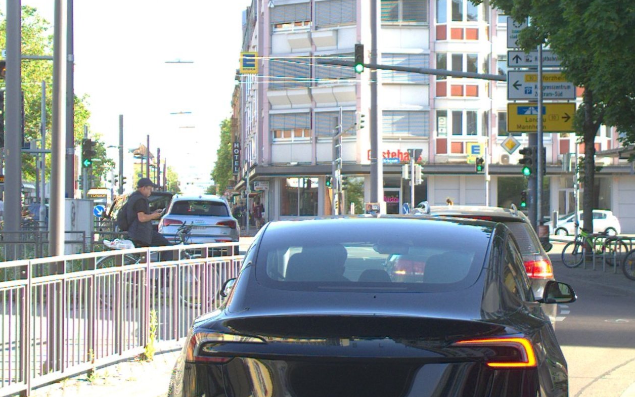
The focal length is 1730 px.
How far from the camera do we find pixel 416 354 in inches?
283

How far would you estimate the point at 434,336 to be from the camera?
7226 millimetres

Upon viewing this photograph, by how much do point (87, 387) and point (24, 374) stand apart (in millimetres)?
1338

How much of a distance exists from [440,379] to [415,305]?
0.32 meters

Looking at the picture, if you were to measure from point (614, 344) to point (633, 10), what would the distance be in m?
11.4

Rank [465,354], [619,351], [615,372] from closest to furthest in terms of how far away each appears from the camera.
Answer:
[465,354], [615,372], [619,351]

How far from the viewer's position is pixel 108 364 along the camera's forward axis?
13037 mm

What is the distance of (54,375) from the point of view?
12182 mm

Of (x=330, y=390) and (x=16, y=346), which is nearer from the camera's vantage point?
(x=330, y=390)

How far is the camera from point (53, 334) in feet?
38.9

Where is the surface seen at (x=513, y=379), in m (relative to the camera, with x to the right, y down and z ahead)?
(0.83, 0.76, 7.35)

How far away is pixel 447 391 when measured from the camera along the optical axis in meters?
7.21

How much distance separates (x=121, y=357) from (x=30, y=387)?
1.95 metres

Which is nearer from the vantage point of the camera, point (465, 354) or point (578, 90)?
point (465, 354)

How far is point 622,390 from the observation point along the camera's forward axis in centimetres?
1416

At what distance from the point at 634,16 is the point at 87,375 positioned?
17309mm

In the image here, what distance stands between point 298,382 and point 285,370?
101 mm

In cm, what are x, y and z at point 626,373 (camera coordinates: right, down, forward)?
(274, 154, 1539)

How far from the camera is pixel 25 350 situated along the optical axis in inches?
449

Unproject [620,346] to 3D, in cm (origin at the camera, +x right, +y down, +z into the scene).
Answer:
(319, 155, 1831)

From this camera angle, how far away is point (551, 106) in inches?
1933

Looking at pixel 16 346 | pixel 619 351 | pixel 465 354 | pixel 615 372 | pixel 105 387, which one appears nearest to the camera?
pixel 465 354

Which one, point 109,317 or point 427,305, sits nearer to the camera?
point 427,305
